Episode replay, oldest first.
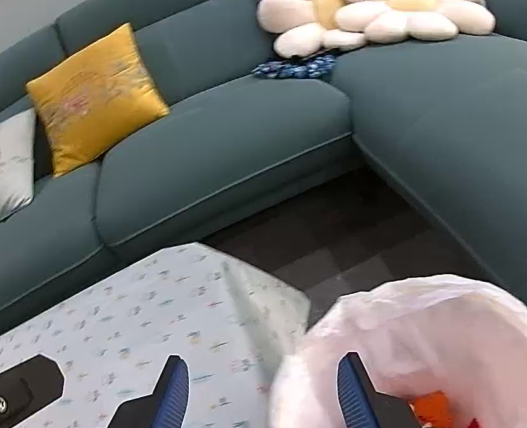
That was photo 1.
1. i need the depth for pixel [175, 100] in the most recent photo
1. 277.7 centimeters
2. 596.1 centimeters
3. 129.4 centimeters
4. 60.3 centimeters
3
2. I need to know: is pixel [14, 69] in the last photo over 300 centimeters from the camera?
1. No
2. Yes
1
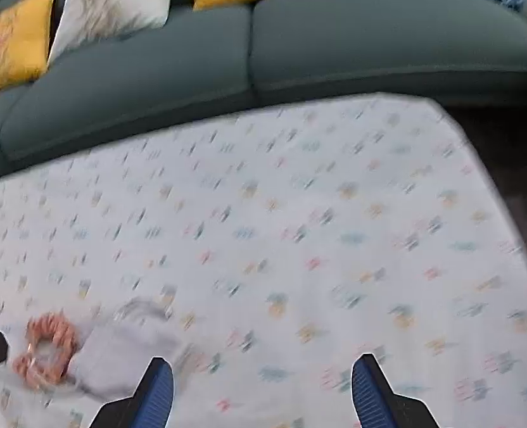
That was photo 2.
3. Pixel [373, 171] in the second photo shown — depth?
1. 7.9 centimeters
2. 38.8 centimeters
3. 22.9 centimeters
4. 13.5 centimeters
2
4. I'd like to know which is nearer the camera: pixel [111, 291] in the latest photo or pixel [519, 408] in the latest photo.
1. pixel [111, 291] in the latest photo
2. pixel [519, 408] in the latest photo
2
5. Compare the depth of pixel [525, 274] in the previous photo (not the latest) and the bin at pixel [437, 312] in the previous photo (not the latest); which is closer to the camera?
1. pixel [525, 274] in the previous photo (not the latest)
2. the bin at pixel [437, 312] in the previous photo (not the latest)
2
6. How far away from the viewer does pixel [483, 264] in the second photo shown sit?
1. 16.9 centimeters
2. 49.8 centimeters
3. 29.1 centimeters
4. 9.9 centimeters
3
